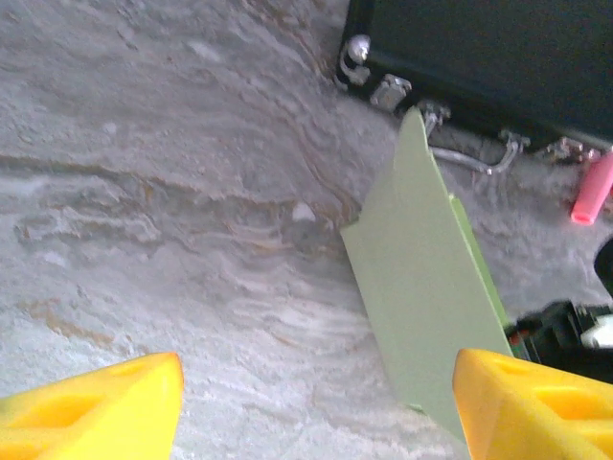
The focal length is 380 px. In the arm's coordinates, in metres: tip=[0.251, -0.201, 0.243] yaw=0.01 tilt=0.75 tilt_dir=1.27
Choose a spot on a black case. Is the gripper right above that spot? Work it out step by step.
Black case: at (522, 67)
Where the gripper would land: (239, 343)
Offset right in the image ≈ 0.251 m
Offset up in the image ≈ 0.257 m
Image right, in the arm's axes = (cos(yaw), sin(yaw)) = (cos(0.01), sin(0.01)) = (1.000, 0.010)
Image up, in the arm's axes = (-sin(yaw), cos(yaw)) = (-0.010, 1.000)
Move = offset right × image right + offset up × image up = 0.251 × (1.000, 0.010) + 0.257 × (-0.010, 1.000) = (0.248, 0.260) m
New position = tip + move = (0.251, -0.201) + (0.248, 0.260) = (0.499, 0.059) m
Length of the move = √(0.248² + 0.260²) = 0.359 m
Lined up (within 0.02 m)? 0.359 ≥ 0.02, so no
